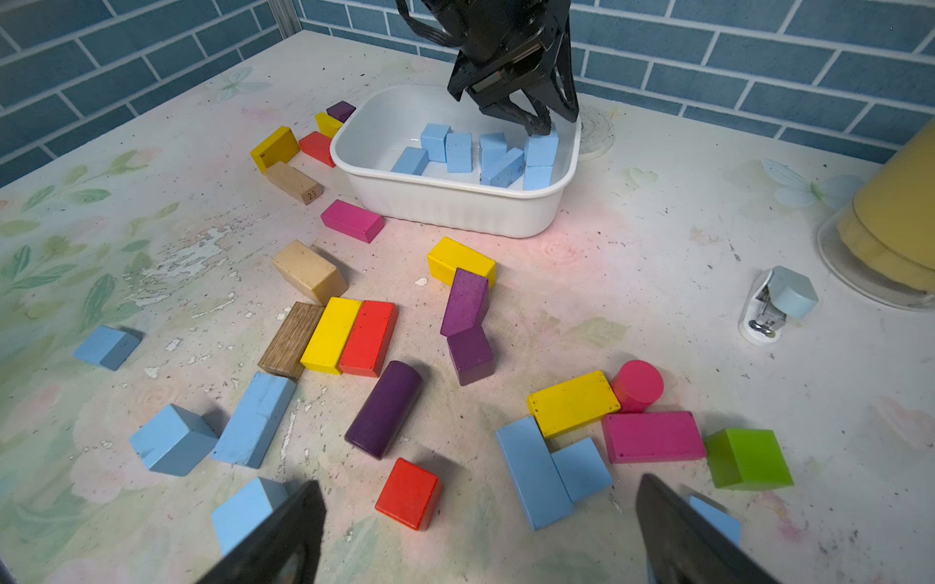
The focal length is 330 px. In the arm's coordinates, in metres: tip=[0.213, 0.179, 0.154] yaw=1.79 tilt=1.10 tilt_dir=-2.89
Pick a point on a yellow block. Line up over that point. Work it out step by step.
Yellow block: at (576, 402)
Going straight down, the gripper lands at: (484, 529)
Error right in the picture ≈ 0.067 m
Error up in the picture ≈ 0.071 m
Picture right, in the arm's axes = (cos(yaw), sin(yaw)) = (cos(1.79), sin(1.79)) = (-0.217, 0.976)
Picture up, in the arm's axes = (-sin(yaw), cos(yaw)) = (-0.976, -0.217)
Move = error right × picture right + error up × picture up = 0.067 × (-0.217, 0.976) + 0.071 × (-0.976, -0.217) = (-0.084, 0.050) m
Goal = tip + move = (0.213, 0.179) + (-0.084, 0.050) = (0.129, 0.229) m
Length of the move = √((-0.084)² + 0.050²) = 0.098 m
Lined up to begin with (within 0.02 m)? 0.098 ≥ 0.02, so no
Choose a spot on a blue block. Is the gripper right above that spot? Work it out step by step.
Blue block: at (245, 441)
Going straight down, the gripper lands at: (484, 529)
Error right in the picture ≈ -0.167 m
Error up in the picture ≈ 0.045 m
Picture right, in the arm's axes = (cos(yaw), sin(yaw)) = (cos(1.79), sin(1.79)) = (-0.217, 0.976)
Picture up, in the arm's axes = (-sin(yaw), cos(yaw)) = (-0.976, -0.217)
Move = error right × picture right + error up × picture up = -0.167 × (-0.217, 0.976) + 0.045 × (-0.976, -0.217) = (-0.008, -0.173) m
Goal = tip + move = (0.213, 0.179) + (-0.008, -0.173) = (0.205, 0.006) m
Length of the move = √((-0.008)² + (-0.173)²) = 0.173 m
Lined up (within 0.02 m)? 0.173 ≥ 0.02, so no
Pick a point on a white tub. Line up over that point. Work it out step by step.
White tub: at (439, 197)
Going straight down, the gripper lands at: (484, 529)
Error right in the picture ≈ -0.040 m
Error up in the picture ≈ 0.247 m
Picture right, in the arm's axes = (cos(yaw), sin(yaw)) = (cos(1.79), sin(1.79)) = (-0.217, 0.976)
Picture up, in the arm's axes = (-sin(yaw), cos(yaw)) = (-0.976, -0.217)
Move = error right × picture right + error up × picture up = -0.040 × (-0.217, 0.976) + 0.247 × (-0.976, -0.217) = (-0.232, -0.093) m
Goal = tip + move = (0.213, 0.179) + (-0.232, -0.093) = (-0.019, 0.086) m
Length of the move = √((-0.232)² + (-0.093)²) = 0.250 m
Lined up to begin with (within 0.02 m)? 0.250 ≥ 0.02, so no
